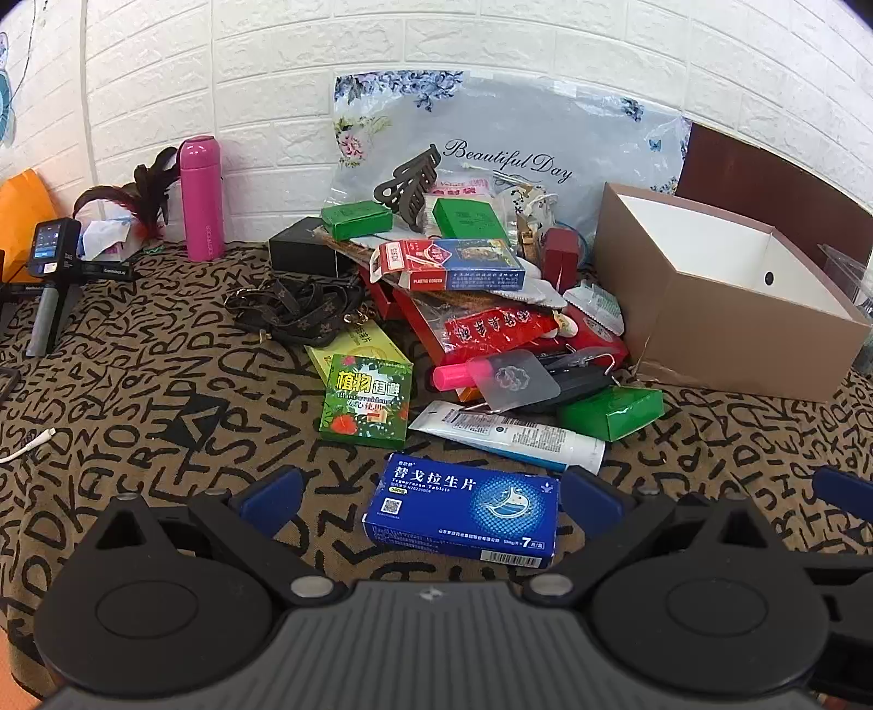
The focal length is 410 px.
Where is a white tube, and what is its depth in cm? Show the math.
Location: (513, 433)
Edge pixels: (503, 455), (512, 418)
Apparent size = √((512 - 503)² + (455 - 418)²) = 38 px
Actual size ≈ 2.6 cm
Distance from the camera = focal length × actual size / apparent size = 410 × 2.6 / 38 = 28.1 cm
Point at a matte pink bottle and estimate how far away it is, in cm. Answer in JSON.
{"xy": [201, 199], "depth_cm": 47.9}
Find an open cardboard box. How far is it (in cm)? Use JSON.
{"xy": [725, 305], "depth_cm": 26.5}
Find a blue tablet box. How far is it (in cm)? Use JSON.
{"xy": [464, 504], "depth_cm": 22.1}
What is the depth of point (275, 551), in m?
0.07
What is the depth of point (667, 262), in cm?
27.4
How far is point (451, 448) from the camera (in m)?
0.28
